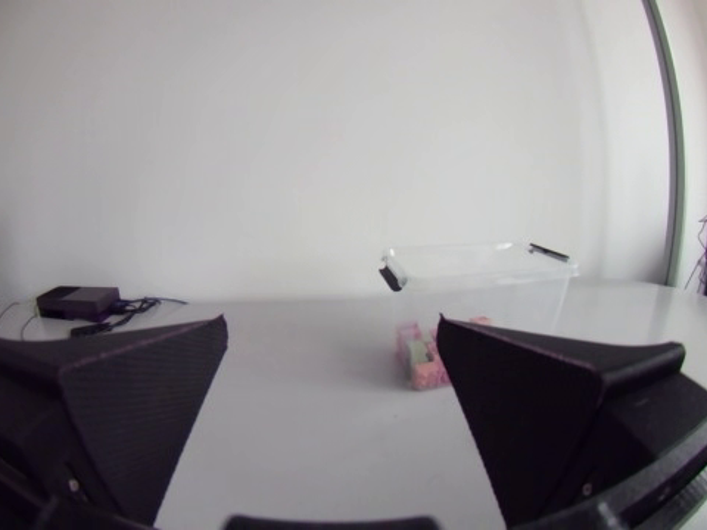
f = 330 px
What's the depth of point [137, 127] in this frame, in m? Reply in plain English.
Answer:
Along the camera's viewing axis, point [137, 127] is 0.663 m out.
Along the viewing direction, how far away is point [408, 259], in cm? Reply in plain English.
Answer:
Along the camera's viewing axis, point [408, 259] is 55.4 cm out.
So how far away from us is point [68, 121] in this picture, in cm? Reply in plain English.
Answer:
The camera is separated from point [68, 121] by 61.6 cm.
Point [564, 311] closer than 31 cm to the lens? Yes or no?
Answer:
No
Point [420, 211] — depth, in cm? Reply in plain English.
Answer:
Point [420, 211] lies at roughly 81.1 cm from the camera.
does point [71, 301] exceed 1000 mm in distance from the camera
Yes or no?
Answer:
No
